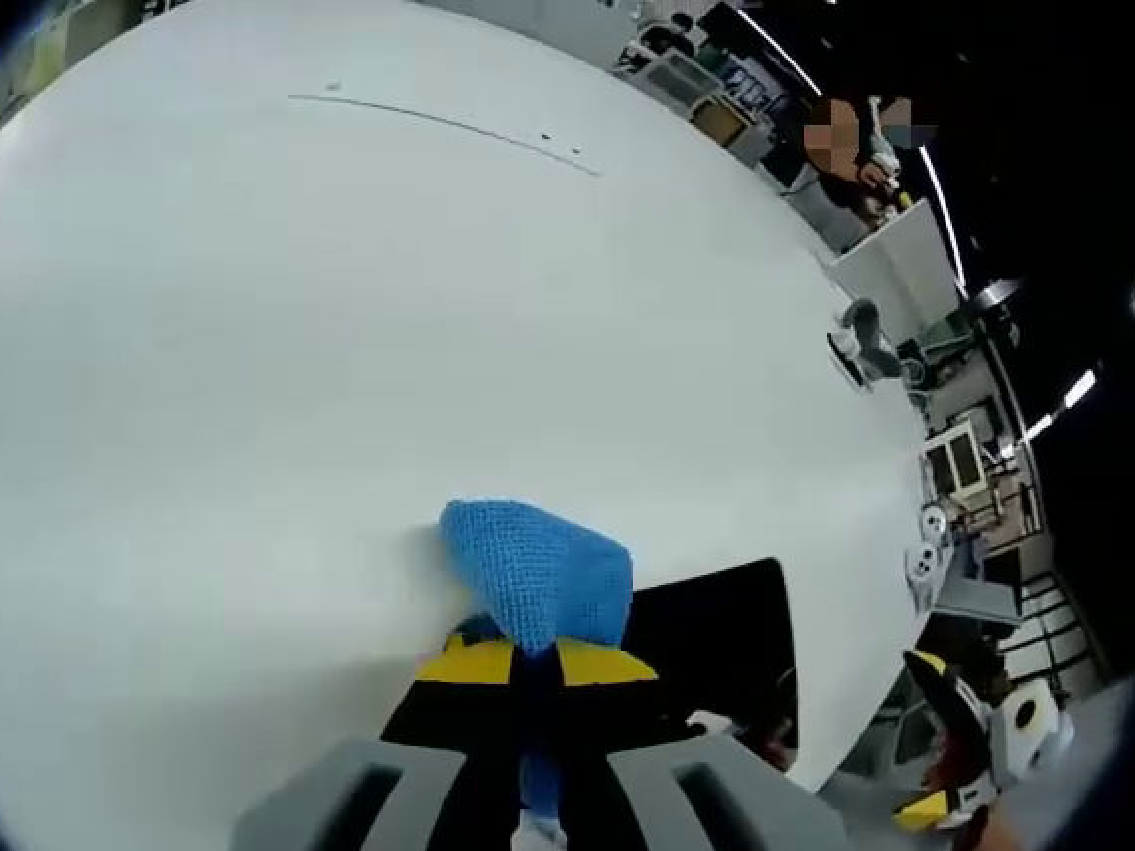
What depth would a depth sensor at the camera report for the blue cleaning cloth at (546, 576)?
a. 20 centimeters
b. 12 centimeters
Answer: b. 12 centimeters
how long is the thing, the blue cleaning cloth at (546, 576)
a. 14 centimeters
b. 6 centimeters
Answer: b. 6 centimeters
